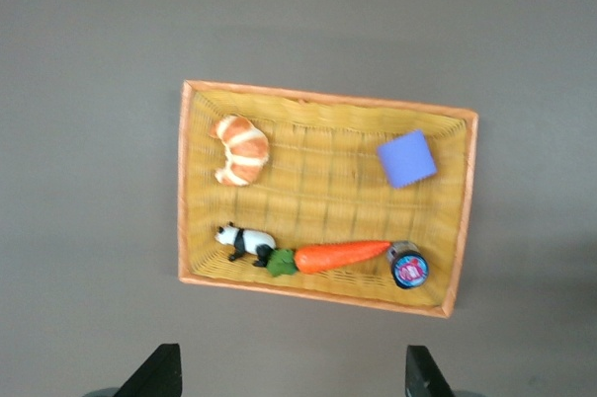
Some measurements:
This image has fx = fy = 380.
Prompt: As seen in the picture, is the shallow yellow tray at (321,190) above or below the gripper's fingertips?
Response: above

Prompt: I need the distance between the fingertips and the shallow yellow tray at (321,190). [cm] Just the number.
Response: 43.1

